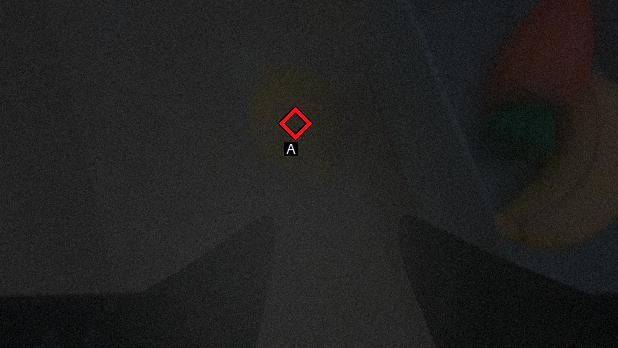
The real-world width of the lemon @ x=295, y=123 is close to 1.8 in.
